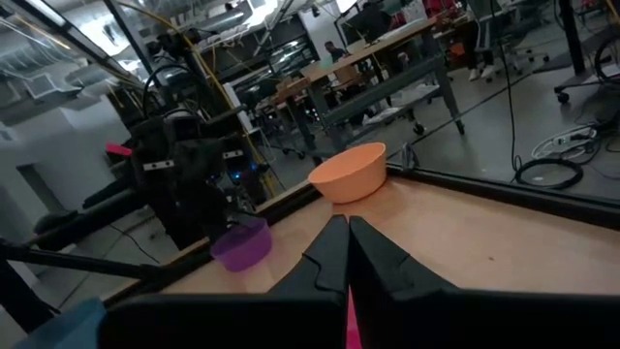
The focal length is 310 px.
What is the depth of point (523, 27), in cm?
372.2
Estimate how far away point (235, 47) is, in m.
4.39
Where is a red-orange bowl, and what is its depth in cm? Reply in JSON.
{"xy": [347, 177], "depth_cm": 57.4}
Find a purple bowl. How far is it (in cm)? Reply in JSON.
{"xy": [242, 247], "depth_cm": 54.2}
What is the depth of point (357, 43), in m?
2.43
